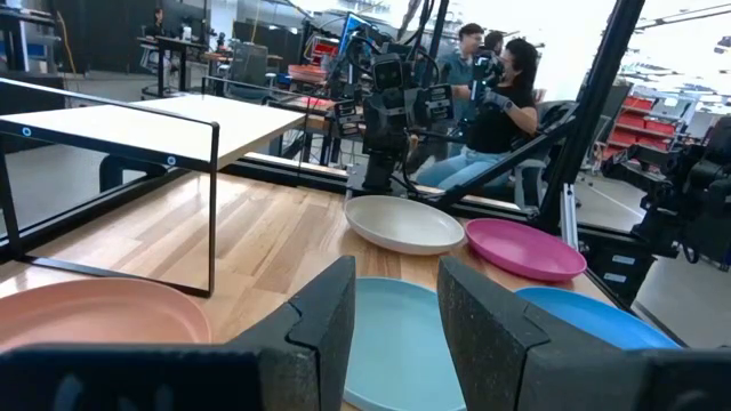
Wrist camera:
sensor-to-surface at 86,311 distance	0.324 metres
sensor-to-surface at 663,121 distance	4.123 metres
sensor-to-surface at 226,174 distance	0.757 metres
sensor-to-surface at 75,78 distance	4.502 metres
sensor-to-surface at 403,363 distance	0.338 metres
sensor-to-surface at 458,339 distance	0.088 metres
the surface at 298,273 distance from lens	0.455 metres
